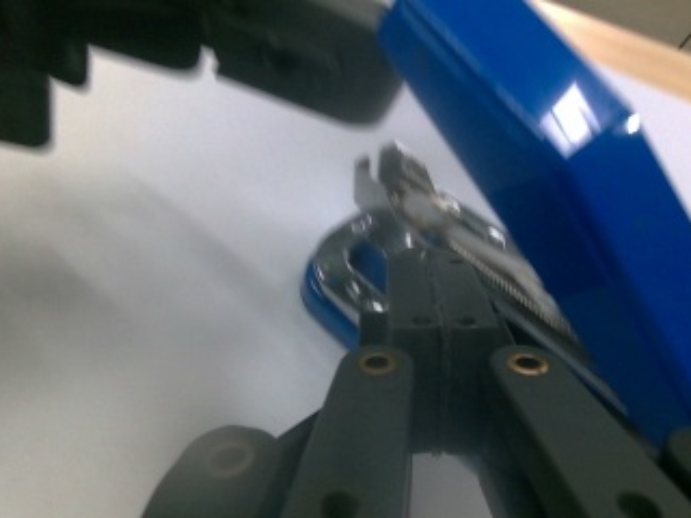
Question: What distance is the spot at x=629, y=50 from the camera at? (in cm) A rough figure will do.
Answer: about 28 centimeters

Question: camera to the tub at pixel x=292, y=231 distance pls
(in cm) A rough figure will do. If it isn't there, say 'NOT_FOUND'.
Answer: NOT_FOUND

